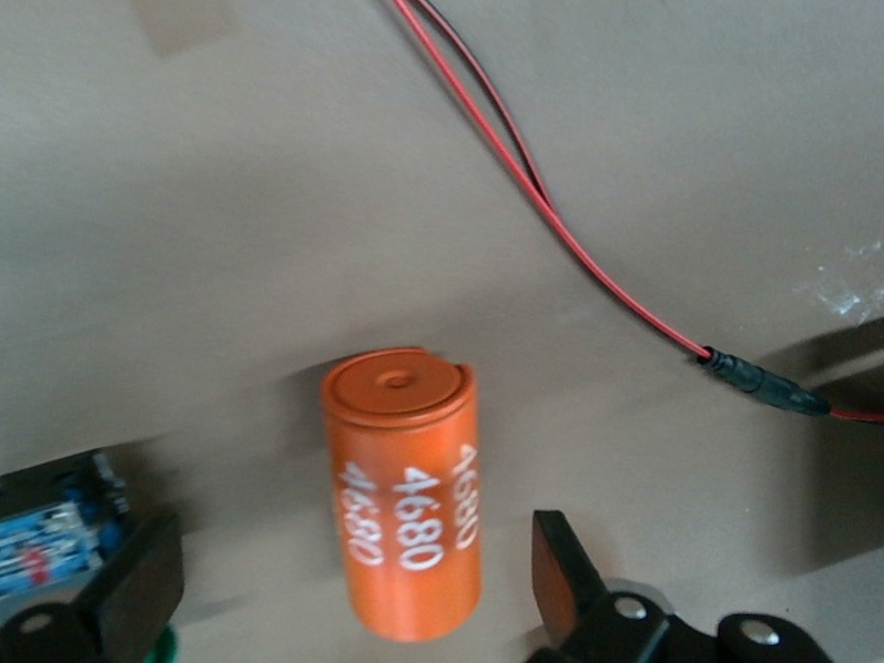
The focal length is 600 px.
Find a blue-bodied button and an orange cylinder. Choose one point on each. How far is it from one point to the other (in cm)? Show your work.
Blue-bodied button: pixel (34, 542), depth ≈ 16.8 cm
Orange cylinder: pixel (410, 504), depth ≈ 16.4 cm
Offset across the image ≈ 10.8 cm
Depth offset = 16.8 − 16.4 = 0.4 cm
Straight-line distance = √(offset across the image² + depth offset²) = √(10.8² + 0.4²) = 10.8 cm
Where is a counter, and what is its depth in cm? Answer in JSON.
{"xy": [211, 234], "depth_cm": 17.3}
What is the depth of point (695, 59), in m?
0.179
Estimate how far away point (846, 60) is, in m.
0.186
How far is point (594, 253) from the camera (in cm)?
19.5
